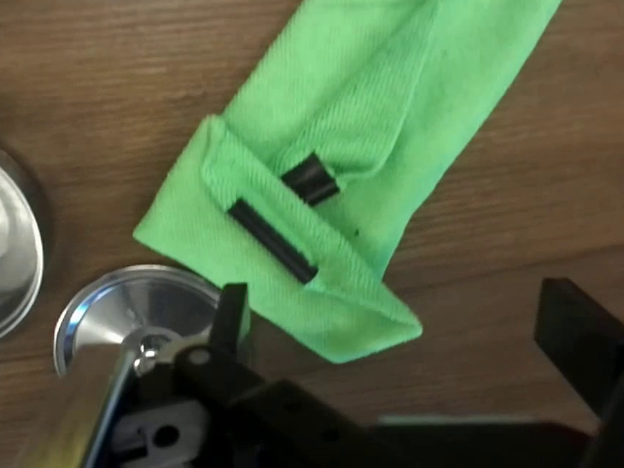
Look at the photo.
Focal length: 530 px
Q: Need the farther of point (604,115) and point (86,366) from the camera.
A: point (604,115)
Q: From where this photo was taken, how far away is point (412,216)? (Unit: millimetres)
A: 259 mm
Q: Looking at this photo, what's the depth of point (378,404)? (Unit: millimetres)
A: 297 mm
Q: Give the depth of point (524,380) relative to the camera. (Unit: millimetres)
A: 302 mm
